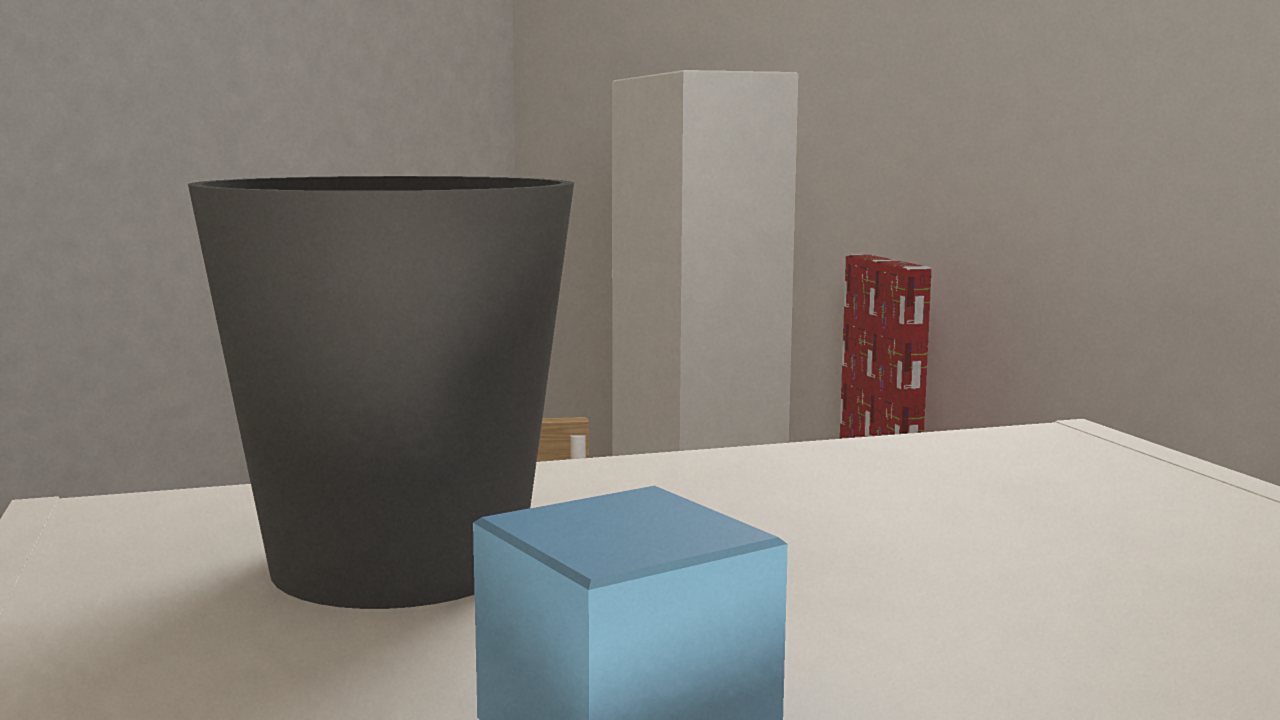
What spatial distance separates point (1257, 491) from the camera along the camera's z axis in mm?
387

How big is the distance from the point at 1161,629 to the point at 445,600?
0.164 meters

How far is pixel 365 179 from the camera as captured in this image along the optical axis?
0.344 m

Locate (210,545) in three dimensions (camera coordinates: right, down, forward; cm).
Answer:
(-11.5, 5.0, 33.4)

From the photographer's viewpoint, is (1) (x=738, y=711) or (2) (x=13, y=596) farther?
(2) (x=13, y=596)

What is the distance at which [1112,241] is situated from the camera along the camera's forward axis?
317.1 centimetres

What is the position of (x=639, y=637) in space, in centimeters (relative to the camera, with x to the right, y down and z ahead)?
(0.0, 4.5, 20.1)

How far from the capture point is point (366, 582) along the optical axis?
28.8cm

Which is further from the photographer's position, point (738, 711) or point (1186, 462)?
point (1186, 462)

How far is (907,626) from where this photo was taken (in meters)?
0.281

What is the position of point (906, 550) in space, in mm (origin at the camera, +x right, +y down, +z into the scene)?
(71, 51, 332)

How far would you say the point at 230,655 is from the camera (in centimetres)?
26.4

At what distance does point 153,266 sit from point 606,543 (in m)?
3.370

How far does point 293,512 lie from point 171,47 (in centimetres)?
332.5

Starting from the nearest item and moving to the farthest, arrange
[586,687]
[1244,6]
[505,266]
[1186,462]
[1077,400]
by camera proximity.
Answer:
[586,687]
[505,266]
[1186,462]
[1244,6]
[1077,400]

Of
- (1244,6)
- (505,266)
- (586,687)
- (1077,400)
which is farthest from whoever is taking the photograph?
(1077,400)

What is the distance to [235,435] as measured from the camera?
3578 millimetres

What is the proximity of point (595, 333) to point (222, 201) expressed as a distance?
399.1 centimetres

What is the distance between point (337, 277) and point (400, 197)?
22mm

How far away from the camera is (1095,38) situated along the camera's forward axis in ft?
10.256

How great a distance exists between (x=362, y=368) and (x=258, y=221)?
38 millimetres

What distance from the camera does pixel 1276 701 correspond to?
245 mm

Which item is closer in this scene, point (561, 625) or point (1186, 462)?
point (561, 625)
